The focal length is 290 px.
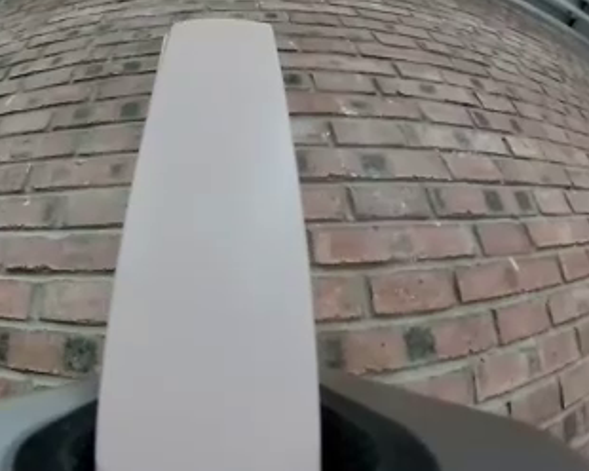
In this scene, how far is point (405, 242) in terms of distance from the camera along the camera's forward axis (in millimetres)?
366

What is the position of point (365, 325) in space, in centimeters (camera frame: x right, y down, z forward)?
(7.9, 9.7, 31.2)

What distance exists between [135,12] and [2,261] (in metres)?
0.63

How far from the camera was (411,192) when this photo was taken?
15.78 inches

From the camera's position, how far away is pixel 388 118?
45.8 cm

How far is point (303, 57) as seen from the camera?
19.29 inches

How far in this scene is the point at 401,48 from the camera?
0.58 metres

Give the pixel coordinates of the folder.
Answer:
(213, 272)

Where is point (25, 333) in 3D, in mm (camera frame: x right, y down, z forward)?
(-286, 116, 220)

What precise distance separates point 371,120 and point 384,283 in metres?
0.26

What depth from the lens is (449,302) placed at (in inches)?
13.56

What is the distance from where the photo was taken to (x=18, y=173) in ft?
0.94

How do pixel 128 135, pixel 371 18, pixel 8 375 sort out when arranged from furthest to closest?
pixel 371 18, pixel 128 135, pixel 8 375

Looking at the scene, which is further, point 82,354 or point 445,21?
point 445,21

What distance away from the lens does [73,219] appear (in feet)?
0.93

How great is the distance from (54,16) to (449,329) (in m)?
1.07

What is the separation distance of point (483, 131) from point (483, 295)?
32.4 centimetres

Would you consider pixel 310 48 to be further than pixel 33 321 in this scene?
Yes
